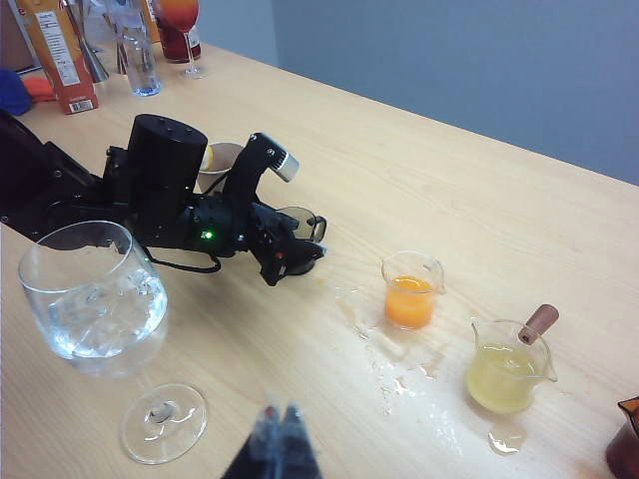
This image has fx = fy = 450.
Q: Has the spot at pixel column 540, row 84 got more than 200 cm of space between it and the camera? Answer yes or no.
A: no
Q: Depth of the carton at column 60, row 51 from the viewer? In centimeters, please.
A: 80.8 cm or so.
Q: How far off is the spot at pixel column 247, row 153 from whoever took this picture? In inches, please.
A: 17.0 in.
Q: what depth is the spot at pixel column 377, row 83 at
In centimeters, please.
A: I'd estimate 157.9 cm.
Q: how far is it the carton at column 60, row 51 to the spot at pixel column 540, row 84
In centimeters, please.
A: 113.8 cm or so.
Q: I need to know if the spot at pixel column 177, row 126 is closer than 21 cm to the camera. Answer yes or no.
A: no
